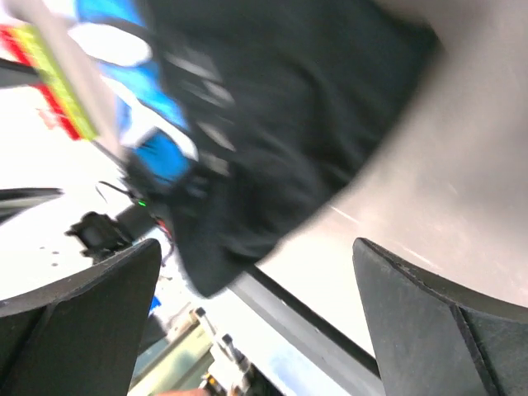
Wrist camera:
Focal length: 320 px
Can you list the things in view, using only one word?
Fabric
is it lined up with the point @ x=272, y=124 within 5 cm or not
yes
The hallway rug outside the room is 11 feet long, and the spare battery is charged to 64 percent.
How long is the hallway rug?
The hallway rug is 11 feet long.
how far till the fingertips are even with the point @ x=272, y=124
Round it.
6 cm
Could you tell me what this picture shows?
It's a blurry, tilted view past two dark gripper fingers of a dark cloth-like item lying on a pale surface, with colorful clutter off to the left.
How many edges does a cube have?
Twelve edges
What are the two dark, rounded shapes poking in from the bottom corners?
Gripper fingers
